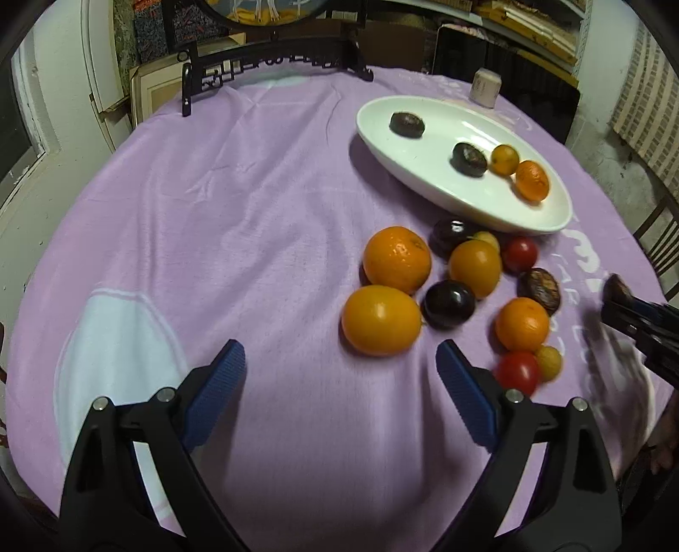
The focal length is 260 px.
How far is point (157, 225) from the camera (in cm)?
17.7
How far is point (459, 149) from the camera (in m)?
0.224
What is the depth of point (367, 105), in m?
0.249
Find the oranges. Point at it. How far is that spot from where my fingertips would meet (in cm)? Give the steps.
Where the fingertips would meet: pixel (338, 337), depth ~ 13.1 cm
Oranges: pixel (381, 319), depth ~ 11.7 cm
Ahead = object depth - fingertip depth = 11.7 - 13.1 = -1.4 cm
Right of the fingertips ~ 1.9 cm
Down from the fingertips ~ -1.2 cm
Straight-line distance = sqrt(ahead**2 + right**2 + down**2) = sqrt((-1.4)**2 + 1.9**2 + (-1.2)**2) = 2.6 cm
